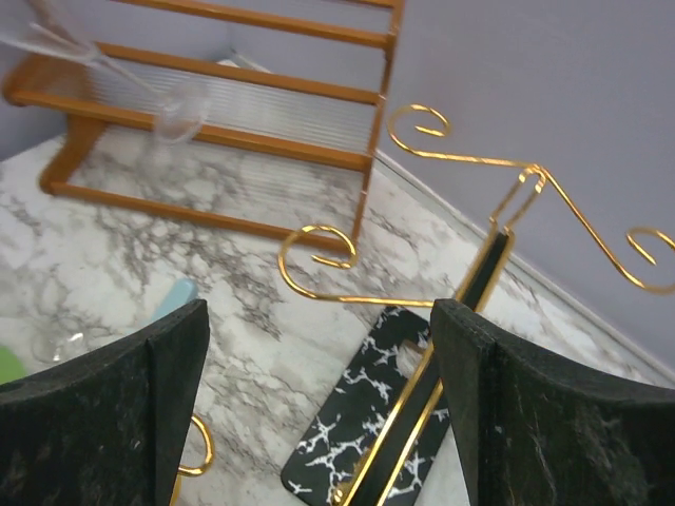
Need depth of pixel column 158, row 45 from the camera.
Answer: Around 30.0 in.
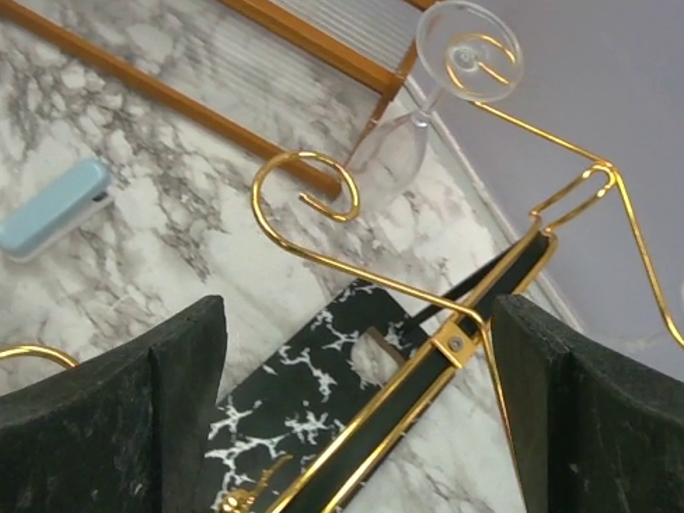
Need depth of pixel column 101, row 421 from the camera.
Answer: Around 3.3 in.
